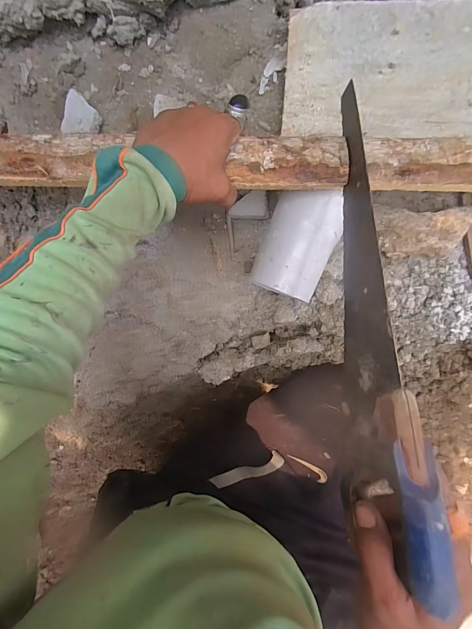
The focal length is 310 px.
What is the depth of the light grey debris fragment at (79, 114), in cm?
47.7
